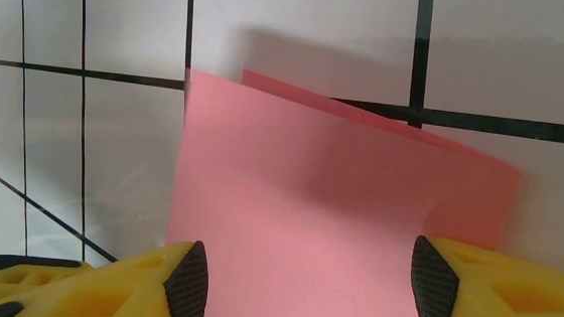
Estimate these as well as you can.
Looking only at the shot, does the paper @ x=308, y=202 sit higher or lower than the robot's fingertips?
higher
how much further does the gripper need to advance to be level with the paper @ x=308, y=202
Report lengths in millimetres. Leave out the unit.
30
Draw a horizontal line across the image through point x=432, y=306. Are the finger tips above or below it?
above
